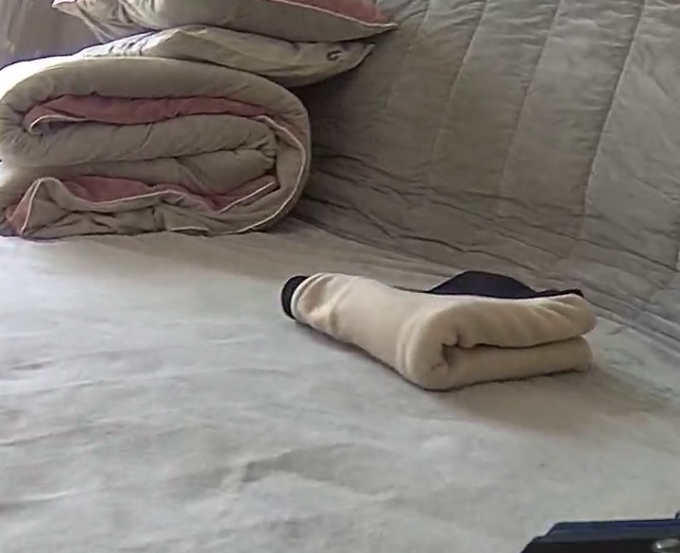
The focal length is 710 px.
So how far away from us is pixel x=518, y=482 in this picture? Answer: 0.360 m.
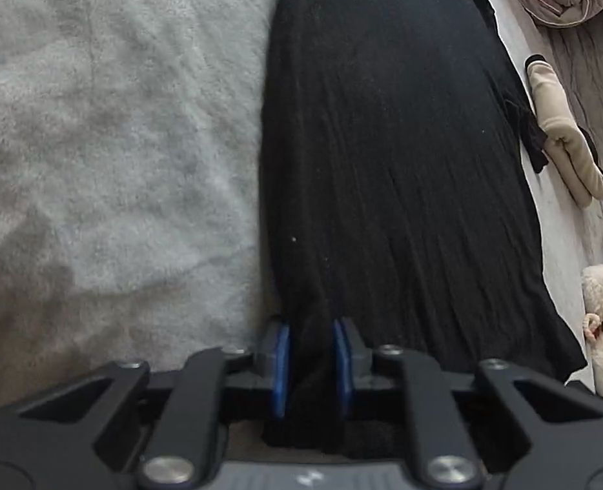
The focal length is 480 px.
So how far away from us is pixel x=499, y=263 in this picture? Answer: 0.327 m.
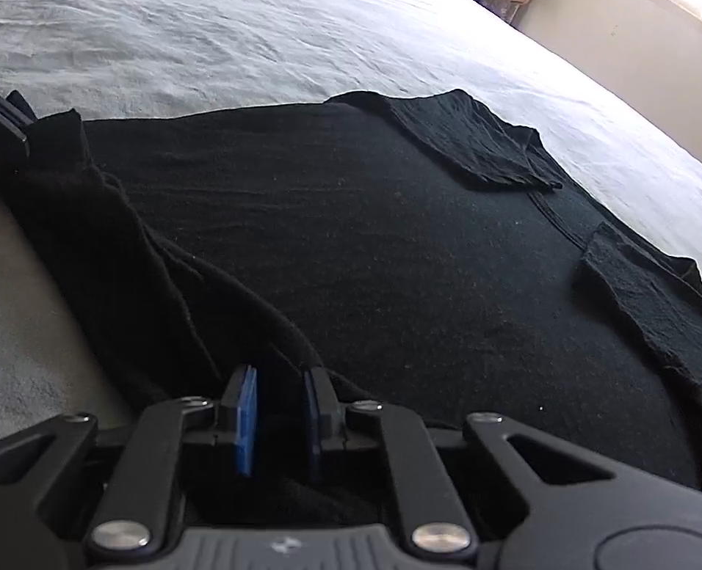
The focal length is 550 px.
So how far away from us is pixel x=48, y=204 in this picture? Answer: 0.159 m.
